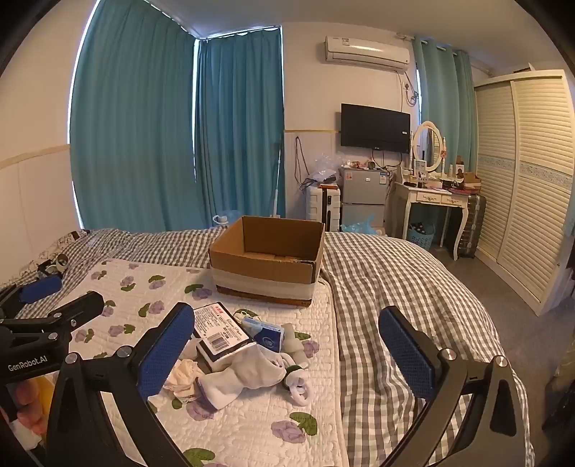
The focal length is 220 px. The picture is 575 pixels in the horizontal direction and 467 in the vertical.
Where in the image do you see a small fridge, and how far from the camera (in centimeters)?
(363,195), 182.0 centimeters

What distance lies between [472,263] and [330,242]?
212.9 centimetres

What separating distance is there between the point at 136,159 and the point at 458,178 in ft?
9.481

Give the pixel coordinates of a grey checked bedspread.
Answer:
(388, 287)

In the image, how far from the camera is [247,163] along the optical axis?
87.10 inches

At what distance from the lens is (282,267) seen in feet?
1.336

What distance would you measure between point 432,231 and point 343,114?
1442mm

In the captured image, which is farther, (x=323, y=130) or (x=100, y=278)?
(x=323, y=130)

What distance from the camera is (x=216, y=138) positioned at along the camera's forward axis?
2.131m

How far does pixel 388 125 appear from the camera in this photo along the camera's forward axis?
182.0 cm

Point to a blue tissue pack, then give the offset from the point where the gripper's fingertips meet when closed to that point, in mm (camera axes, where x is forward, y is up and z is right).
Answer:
[264,332], offset (216, -115, -38)

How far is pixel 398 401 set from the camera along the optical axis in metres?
0.228

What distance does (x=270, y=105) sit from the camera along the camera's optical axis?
1989mm

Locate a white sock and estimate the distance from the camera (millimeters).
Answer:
(248,374), 251 millimeters

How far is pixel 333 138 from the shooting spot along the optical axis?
2003mm

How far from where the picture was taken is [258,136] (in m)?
2.120

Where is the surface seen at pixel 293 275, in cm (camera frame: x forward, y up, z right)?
(41.2, -6.4, 1.2)

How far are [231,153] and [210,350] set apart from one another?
7.399 feet

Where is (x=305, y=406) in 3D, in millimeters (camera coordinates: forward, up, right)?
(252, -237, 27)

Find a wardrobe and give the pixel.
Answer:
[528,172]

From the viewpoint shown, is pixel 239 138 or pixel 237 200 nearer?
pixel 239 138

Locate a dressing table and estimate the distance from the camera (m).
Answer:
(431,201), 1.691 m
